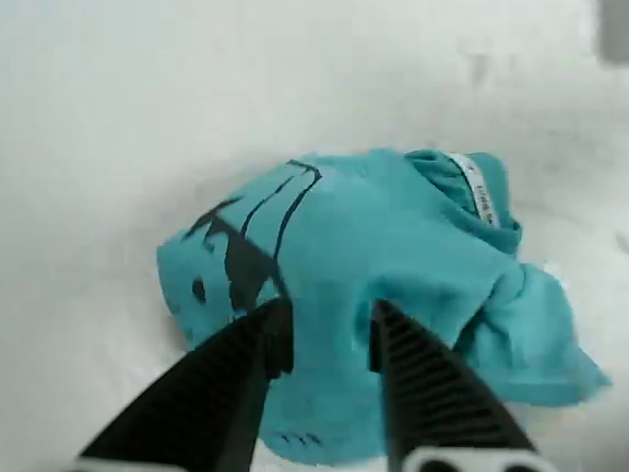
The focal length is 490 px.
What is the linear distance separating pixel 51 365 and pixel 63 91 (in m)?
0.162

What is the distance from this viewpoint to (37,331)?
11.57 inches

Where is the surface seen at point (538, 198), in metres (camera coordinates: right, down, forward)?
(0.119, -0.020, 0.264)

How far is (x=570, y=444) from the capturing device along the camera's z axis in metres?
0.264

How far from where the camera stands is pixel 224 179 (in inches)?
11.14

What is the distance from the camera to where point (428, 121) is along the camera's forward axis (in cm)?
27.1

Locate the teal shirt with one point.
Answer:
(383, 268)

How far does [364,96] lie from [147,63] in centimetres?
12.7

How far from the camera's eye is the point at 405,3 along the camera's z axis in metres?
0.274

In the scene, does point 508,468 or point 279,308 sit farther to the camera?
point 279,308

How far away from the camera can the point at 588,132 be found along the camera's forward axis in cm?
26.1

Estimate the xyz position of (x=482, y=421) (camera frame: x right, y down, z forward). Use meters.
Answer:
(0.029, 0.032, 0.086)

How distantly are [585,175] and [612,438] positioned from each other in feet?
0.462

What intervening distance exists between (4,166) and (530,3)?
31.3cm

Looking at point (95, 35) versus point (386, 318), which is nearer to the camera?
point (386, 318)

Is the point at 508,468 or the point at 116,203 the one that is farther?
the point at 116,203

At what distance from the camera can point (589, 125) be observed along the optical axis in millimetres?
261

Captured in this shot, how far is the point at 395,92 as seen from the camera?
10.75 inches
